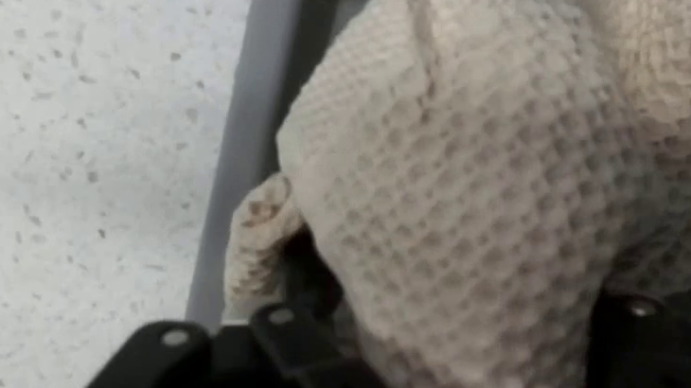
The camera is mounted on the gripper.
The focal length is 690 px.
larger camera distance point column 624, row 11 or point column 596, row 254 - point column 624, row 11
larger camera distance point column 112, row 343 or point column 522, row 373 - point column 112, row 343
larger camera distance point column 566, row 6 or point column 35, row 267 - point column 35, row 267
point column 522, row 373 distance from the cloth seen at column 494, row 123 - 4.4 cm
the cloth seen at column 494, row 123 depth (from camera) - 12.7 cm
point column 464, row 285 observed depth - 12.3 cm
